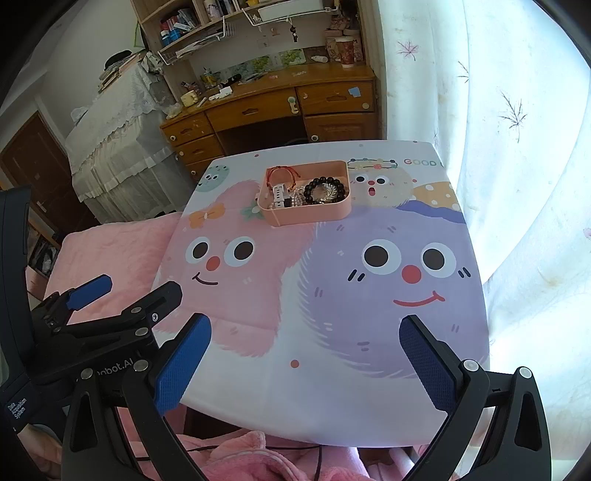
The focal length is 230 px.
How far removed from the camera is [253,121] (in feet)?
3.196

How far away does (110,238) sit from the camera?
32.65 inches

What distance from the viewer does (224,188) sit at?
555mm

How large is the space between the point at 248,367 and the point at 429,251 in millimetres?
353

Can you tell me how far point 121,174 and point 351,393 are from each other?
6.006 feet

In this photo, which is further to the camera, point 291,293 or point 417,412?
point 291,293

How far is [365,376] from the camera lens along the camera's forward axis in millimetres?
275

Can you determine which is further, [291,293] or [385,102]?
[385,102]

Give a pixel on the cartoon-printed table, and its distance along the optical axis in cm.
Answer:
(332,296), 34.7 cm

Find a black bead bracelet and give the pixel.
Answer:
[327, 189]

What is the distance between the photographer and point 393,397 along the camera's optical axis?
25.0cm

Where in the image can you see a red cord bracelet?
[282, 174]

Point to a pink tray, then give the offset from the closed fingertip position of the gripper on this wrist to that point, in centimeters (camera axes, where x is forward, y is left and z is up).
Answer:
[307,217], offset (28.9, -0.2, 10.6)

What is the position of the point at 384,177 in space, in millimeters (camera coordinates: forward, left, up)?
(458, -175, 168)

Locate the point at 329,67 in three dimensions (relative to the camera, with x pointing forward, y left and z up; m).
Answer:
(0.871, -0.126, 0.962)

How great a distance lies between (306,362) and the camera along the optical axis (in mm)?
303

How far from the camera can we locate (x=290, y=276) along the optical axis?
380 mm

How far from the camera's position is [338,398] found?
0.266m

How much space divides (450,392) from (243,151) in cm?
152.7

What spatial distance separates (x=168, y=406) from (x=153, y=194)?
177.7 centimetres

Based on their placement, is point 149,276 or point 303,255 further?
point 149,276
